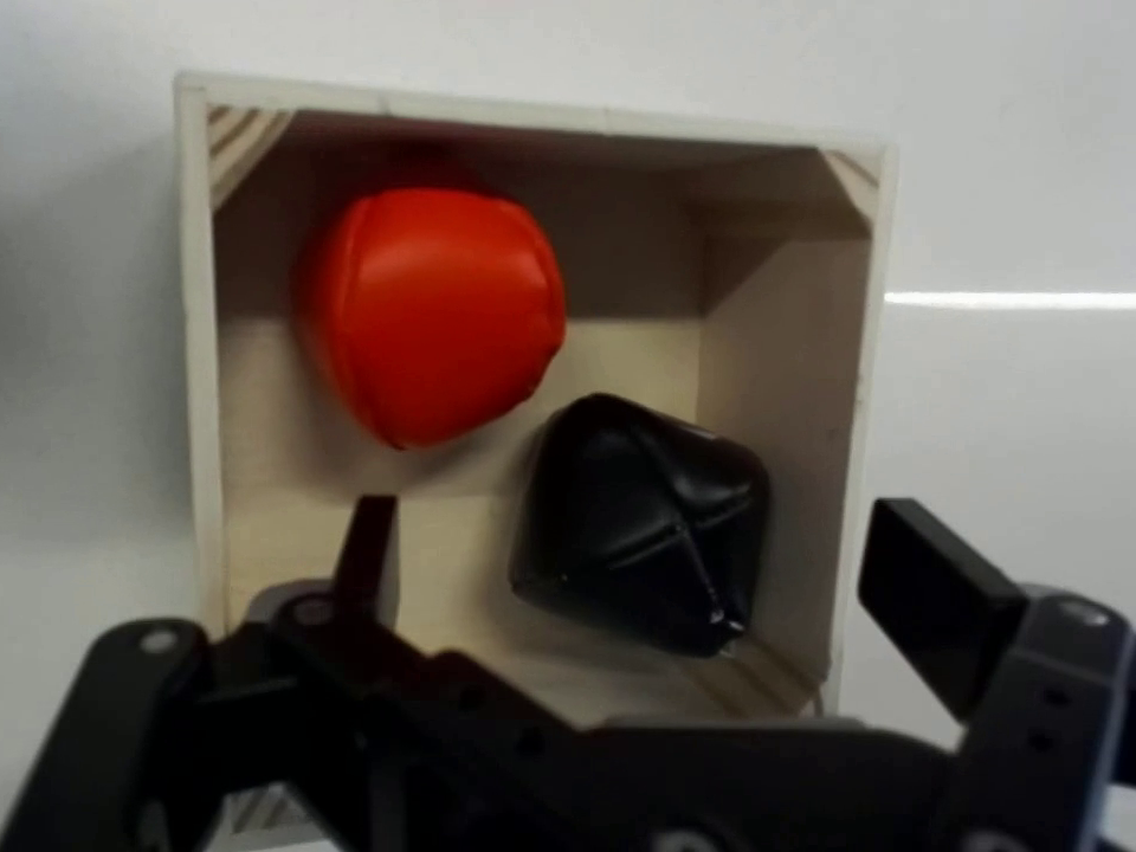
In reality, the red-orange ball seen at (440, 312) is 0.050 meters wide.
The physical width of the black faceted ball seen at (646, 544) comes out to 0.053 meters.
